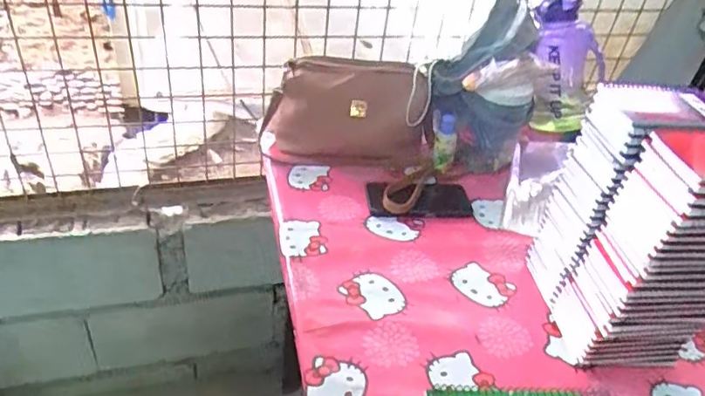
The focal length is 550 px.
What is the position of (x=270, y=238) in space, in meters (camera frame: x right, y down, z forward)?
(-0.173, 0.086, 1.174)

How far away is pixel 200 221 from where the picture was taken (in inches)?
43.50

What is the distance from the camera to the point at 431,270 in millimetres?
777

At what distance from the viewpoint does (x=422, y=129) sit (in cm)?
98.6

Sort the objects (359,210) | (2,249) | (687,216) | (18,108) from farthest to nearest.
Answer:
(18,108)
(2,249)
(359,210)
(687,216)

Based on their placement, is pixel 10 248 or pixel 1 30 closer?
pixel 10 248

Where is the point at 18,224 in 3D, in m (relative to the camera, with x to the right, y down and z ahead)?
(-0.603, 0.048, 1.002)

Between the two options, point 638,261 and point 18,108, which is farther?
point 18,108

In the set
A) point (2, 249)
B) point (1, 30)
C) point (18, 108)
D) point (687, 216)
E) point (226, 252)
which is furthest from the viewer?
point (1, 30)

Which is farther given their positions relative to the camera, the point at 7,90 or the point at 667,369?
the point at 7,90

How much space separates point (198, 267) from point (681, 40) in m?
1.121

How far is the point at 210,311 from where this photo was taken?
1.221 m

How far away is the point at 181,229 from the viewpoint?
3.594ft

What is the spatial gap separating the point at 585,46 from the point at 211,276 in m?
0.869

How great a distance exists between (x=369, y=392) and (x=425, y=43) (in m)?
0.698

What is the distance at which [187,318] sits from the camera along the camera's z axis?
121.8cm

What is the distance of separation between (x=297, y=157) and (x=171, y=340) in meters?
0.595

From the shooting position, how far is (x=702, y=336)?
722 millimetres

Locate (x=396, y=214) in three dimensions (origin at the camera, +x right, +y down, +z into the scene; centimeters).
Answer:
(6.8, 2.5, 86.0)

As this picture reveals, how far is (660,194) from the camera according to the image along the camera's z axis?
54.5 cm

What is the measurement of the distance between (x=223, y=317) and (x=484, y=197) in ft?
2.178

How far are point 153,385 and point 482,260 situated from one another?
920 millimetres

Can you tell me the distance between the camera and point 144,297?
3.784 ft
